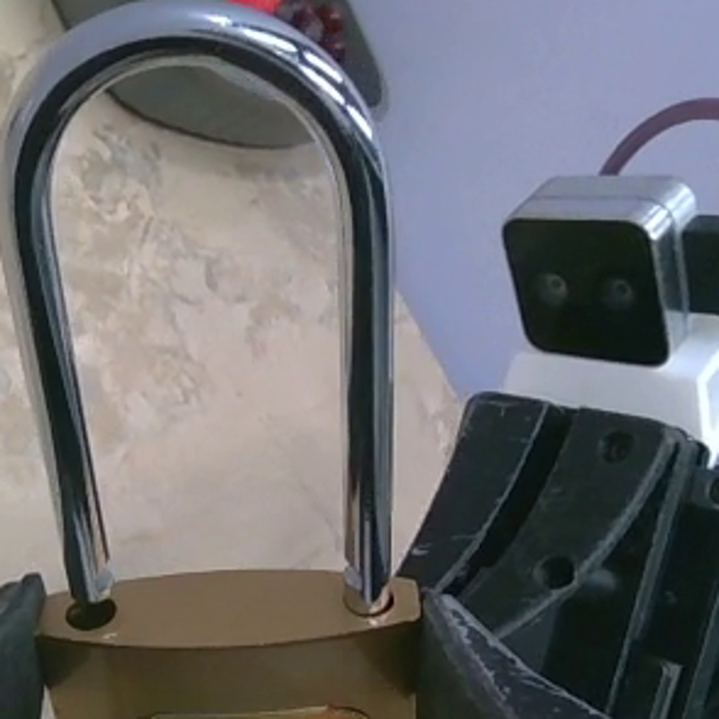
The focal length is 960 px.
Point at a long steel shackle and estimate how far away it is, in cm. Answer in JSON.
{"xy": [196, 50], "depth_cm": 10.1}
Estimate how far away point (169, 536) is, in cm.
41.6
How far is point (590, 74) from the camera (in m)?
0.632
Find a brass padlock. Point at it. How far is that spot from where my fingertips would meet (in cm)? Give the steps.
Where the fingertips would meet: pixel (229, 617), depth: about 14.8 cm
Brass padlock: pixel (226, 698), depth: about 13.5 cm
Forward = object depth - fingertip depth = 13.5 - 14.8 = -1.3 cm
Right of the fingertips: about 0.0 cm
Down from the fingertips: about 0.9 cm
Straight-line distance = sqrt(forward^2 + right^2 + down^2) = sqrt((-1.3)^2 + 0.0^2 + 0.9^2) = 1.6 cm
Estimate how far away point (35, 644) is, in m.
0.135
